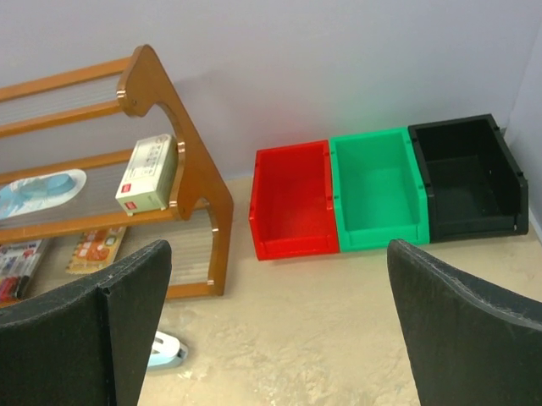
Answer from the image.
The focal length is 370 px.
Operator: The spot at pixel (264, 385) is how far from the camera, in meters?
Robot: It's roughly 0.45 m from the lens.
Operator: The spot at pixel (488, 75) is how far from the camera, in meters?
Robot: It's roughly 0.53 m from the lens.
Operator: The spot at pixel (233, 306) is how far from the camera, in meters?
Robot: It's roughly 0.53 m from the lens.
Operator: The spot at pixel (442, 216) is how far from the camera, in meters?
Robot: It's roughly 0.53 m from the lens.
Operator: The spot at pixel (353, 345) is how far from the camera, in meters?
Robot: It's roughly 0.46 m from the lens.
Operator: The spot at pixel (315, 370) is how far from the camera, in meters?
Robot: It's roughly 0.45 m from the lens.
